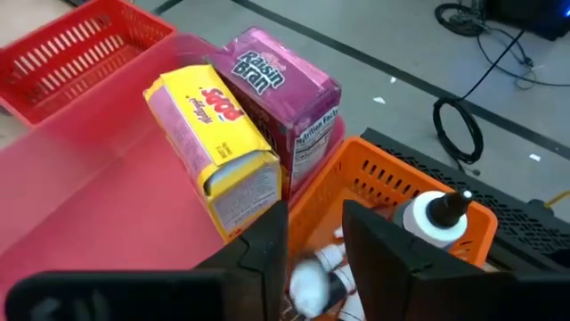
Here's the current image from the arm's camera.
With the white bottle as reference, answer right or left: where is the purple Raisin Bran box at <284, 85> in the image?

left

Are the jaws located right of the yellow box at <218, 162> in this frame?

Yes.

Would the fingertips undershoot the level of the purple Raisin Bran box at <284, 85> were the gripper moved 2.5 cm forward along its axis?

Yes.

